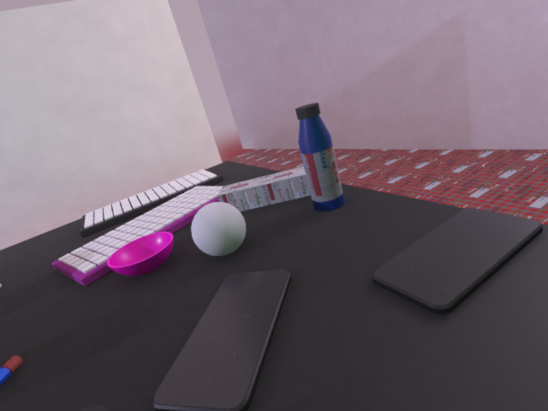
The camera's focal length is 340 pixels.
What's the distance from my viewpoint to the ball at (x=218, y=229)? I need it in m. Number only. 0.382
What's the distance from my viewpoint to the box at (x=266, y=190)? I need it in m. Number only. 0.528
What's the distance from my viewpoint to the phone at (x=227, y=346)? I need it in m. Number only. 0.260
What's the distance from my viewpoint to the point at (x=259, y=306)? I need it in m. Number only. 0.294
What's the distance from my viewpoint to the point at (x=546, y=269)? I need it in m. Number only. 0.255
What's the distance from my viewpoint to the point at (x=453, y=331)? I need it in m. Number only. 0.227
